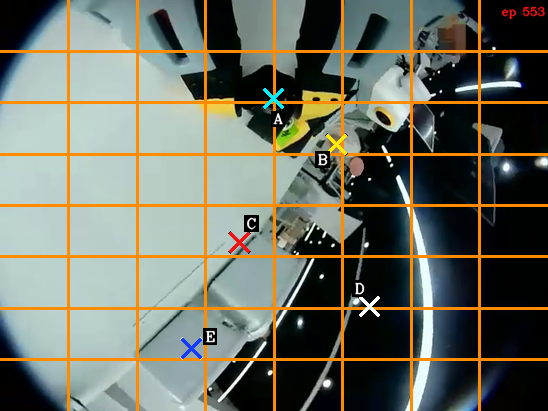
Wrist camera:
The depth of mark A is 0.09 m.
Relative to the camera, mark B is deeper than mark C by 0.85 m.
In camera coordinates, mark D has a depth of 2.42 m.
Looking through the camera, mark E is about 0.42 m away.
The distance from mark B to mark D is 2.79 m.
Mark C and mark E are 0.43 m apart.
